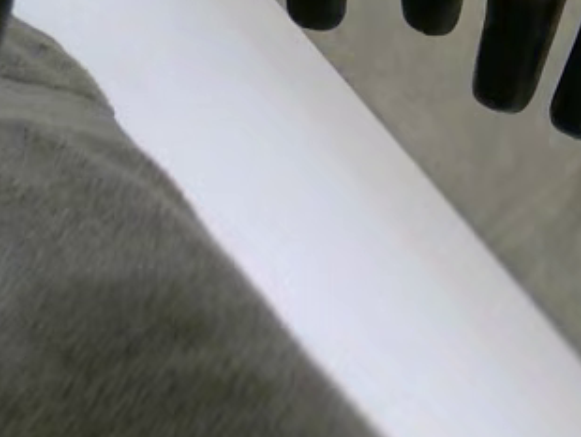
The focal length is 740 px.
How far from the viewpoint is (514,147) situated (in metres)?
0.696

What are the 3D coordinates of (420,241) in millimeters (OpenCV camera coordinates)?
(105, 19, 600)

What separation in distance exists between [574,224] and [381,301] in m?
0.277

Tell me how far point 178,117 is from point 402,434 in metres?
0.238

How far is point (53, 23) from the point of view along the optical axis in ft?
1.523

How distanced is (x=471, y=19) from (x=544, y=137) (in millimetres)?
135

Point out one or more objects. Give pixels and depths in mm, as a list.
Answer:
- counter [480,411]: 452 mm

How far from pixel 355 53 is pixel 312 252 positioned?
389mm

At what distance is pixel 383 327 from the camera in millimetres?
447

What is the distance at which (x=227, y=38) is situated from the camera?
0.644 m

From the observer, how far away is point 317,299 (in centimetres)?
42.0

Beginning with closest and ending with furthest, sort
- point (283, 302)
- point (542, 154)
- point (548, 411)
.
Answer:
point (283, 302) < point (548, 411) < point (542, 154)

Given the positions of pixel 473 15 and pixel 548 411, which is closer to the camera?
pixel 548 411

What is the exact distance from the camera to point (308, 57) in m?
0.770

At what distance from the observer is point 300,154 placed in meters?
0.566

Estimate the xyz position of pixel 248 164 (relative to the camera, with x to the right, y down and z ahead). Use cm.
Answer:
(-2.8, -3.5, 49.2)

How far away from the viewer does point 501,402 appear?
18.89 inches

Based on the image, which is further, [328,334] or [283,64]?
[283,64]
